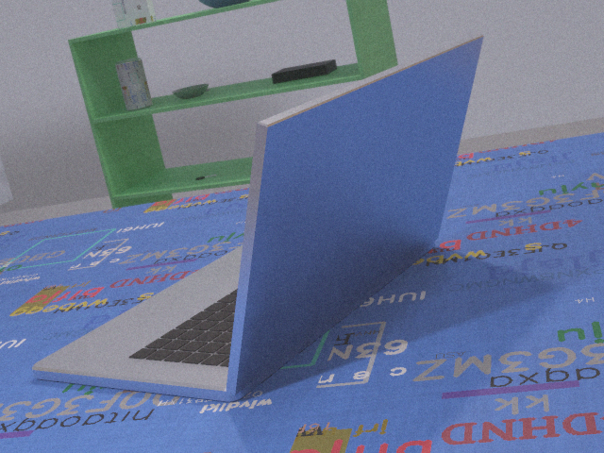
Prompt: Which is nearer in depth, the spot at pixel [567, 260] or the laptop seen at [304, 238]?
Response: The laptop seen at [304, 238]

Prompt: Identify the one closer to the camera: the spot at pixel [284, 83] or the spot at pixel [257, 444].
Response: The spot at pixel [257, 444]

Prompt: Which would the camera see as farther away: the spot at pixel [366, 222] or the spot at pixel [318, 126]?
Response: The spot at pixel [366, 222]

Prompt: The spot at pixel [215, 273] and the spot at pixel [107, 349]: which of them is farther from the lens?
Response: The spot at pixel [215, 273]

Prompt: Find the distance between the spot at pixel [284, 83] and the laptop seen at [304, 238]. Answer in centimeters.
Response: 157.8 cm

